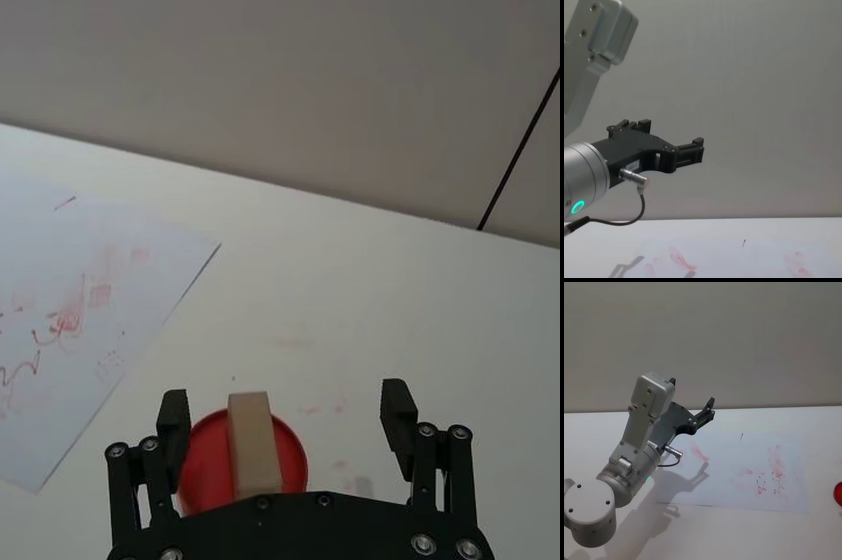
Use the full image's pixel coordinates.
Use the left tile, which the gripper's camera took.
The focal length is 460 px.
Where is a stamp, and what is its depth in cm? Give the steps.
Location: (252, 440)
Endpoints: (232, 447), (276, 442)
Apparent size = √((276 − 232)² + (447 − 442)²) = 44 px
Actual size ≈ 1.8 cm
Distance from the camera = focal length × actual size / apparent size = 460 × 1.8 / 44 = 18.8 cm
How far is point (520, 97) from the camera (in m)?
0.369
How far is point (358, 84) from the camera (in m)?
0.379
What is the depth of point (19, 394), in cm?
24.9
